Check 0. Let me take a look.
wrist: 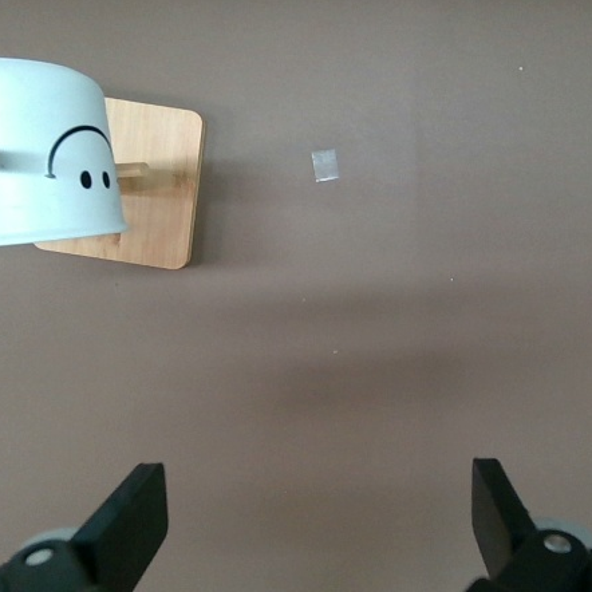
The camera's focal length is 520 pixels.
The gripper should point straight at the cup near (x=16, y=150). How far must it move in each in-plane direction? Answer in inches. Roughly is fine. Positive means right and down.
-6, -5
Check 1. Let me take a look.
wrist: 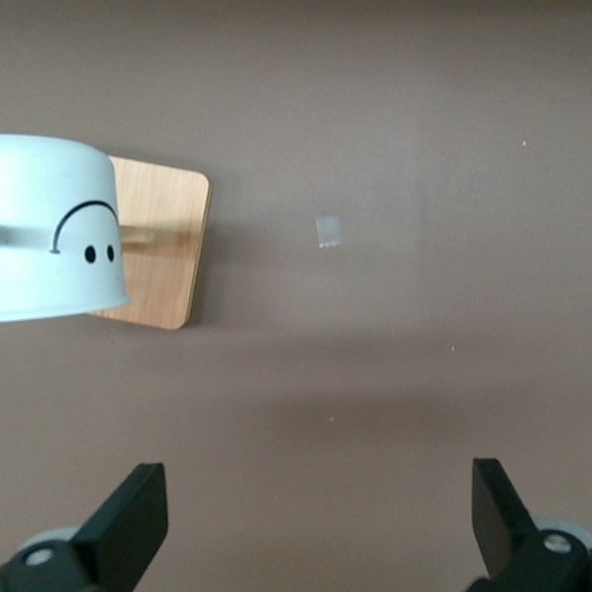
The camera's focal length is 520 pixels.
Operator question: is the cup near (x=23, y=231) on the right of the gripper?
No
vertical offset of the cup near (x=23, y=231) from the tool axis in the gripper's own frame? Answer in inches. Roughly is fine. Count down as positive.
-3
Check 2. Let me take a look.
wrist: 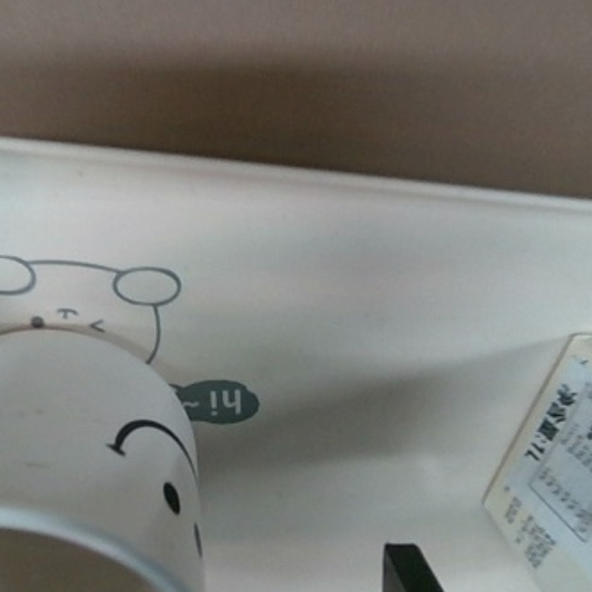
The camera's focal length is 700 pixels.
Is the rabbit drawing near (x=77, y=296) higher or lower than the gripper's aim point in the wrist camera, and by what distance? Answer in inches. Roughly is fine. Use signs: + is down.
-2
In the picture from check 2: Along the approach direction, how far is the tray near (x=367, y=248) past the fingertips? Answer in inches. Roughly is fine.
2
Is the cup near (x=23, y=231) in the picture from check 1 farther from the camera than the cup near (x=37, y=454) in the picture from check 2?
Yes
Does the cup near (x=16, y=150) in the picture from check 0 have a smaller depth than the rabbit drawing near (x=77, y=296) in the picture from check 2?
No
